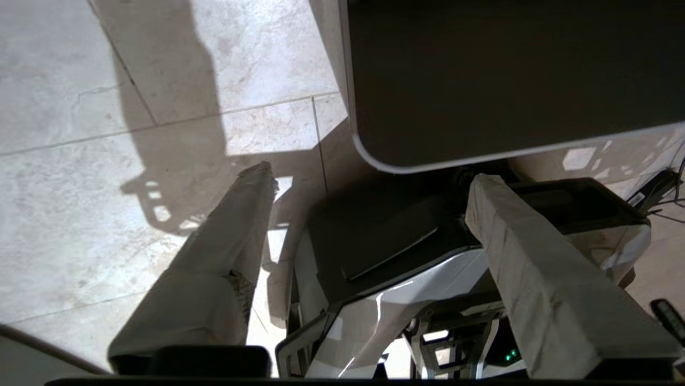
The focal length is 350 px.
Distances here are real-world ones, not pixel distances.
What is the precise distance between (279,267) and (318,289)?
0.277 m

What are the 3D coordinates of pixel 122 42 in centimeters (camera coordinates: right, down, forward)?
(-24.0, -17.0, 38.0)

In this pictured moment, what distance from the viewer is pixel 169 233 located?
58.1 cm

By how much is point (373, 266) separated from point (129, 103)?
13.98 inches

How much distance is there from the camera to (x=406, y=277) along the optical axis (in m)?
0.358

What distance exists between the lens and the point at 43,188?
478 mm

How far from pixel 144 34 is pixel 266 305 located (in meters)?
0.597

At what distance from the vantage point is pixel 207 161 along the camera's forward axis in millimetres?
505

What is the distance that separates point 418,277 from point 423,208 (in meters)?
0.080

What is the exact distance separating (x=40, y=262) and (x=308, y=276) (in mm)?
445

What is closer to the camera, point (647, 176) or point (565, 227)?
point (565, 227)

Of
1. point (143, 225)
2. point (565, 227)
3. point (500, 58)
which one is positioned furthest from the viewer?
point (143, 225)

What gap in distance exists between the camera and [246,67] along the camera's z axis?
16.87 inches

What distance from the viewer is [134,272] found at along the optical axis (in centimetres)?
62.4

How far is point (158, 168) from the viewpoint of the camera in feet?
1.622

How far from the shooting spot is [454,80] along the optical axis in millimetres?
215

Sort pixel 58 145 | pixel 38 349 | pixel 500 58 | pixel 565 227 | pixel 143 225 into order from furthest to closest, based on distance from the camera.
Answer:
pixel 38 349 → pixel 143 225 → pixel 58 145 → pixel 565 227 → pixel 500 58

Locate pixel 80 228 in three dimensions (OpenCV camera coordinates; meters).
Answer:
(-0.402, 0.049, 0.536)

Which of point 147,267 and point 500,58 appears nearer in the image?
point 500,58

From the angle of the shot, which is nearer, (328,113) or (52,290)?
(328,113)

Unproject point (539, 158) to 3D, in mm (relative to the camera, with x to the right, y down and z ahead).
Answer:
(369, -71, 635)

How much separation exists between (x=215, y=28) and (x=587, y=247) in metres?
0.483

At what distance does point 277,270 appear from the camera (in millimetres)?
715
